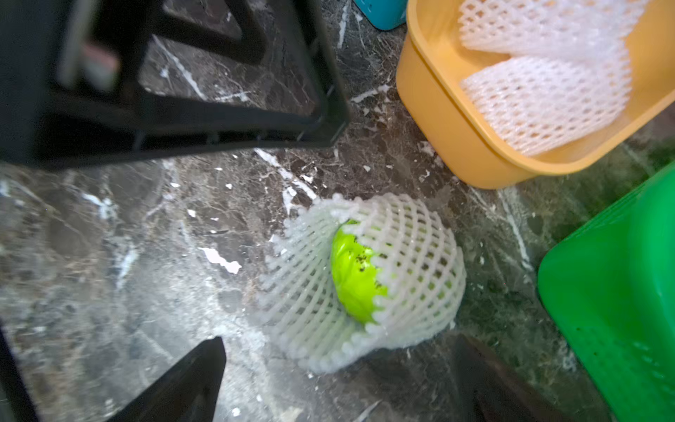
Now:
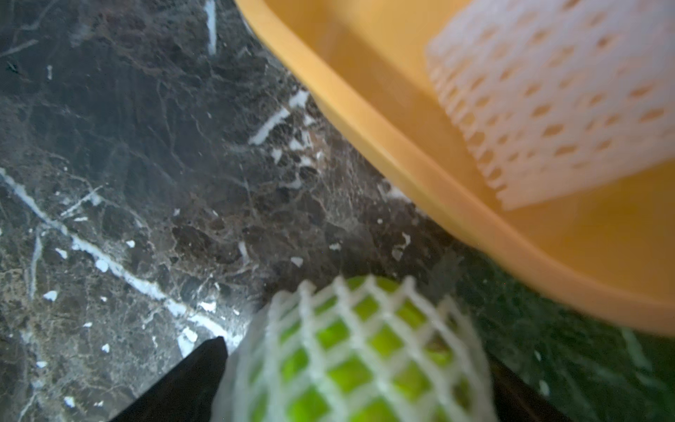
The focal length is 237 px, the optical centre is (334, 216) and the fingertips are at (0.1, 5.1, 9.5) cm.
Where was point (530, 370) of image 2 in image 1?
[477, 250]
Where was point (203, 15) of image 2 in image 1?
[338, 27]
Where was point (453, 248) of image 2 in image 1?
[449, 184]
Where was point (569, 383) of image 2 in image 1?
[493, 260]
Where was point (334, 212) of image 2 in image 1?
[392, 149]
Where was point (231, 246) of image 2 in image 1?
[329, 149]
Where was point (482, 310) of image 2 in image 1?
[458, 216]
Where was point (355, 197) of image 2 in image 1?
[404, 145]
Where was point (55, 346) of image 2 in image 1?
[189, 176]
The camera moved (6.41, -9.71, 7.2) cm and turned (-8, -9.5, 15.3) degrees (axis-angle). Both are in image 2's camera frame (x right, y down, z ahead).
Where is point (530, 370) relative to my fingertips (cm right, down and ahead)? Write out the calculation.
Same point in image 1: (477, 250)
Lens distortion: small
Without the rotation = (477, 250) rotated by (8, 9.5, -15.3) degrees = (537, 170)
Shift in y = 170 - 370 = -200 px
Pixels from centre = 170 - 216 = -46 px
Depth = (focal length · move down - pixels from centre · move ahead) / shift = (237 · (-9.71) - (-46) · 7.2) / (-200) = (-2301.27 - (-331.2)) / (-200) = -1970.07 / (-200) = 9.9 cm
Right of the camera ≈ 8.2 cm
Down from the camera ≈ 6.0 cm
Offset = (right, down, depth) - fingertips = (8.2, 6.0, 9.9) - (0.1, 5.1, 9.5) = (8.1, 0.9, 0.4) cm
Would closing now pinch that exact spot? no
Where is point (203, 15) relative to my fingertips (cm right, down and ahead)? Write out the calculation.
Same point in image 1: (338, 27)
Lens distortion: small
Without the rotation = (338, 27) rotated by (8, 9.5, -15.3) degrees = (318, -32)
Shift in x = 318 - 203 = 115 px
Pixels from centre = 318 - 334 = -16 px
Depth = (focal length · move right - pixels from centre · move ahead) / shift = (237 · 6.41 - (-16) · 7.2) / 115 = (1519.17 - (-115.2)) / 115 = 1634.37 / 115 = 14.2 cm
Right of the camera ≈ -7.8 cm
Down from the camera ≈ -11.3 cm
Offset = (right, down, depth) - fingertips = (-7.8, -11.3, 14.2) - (0.1, 5.1, 9.5) = (-7.9, -16.4, 4.7) cm
Would closing now pinch that exact spot? no
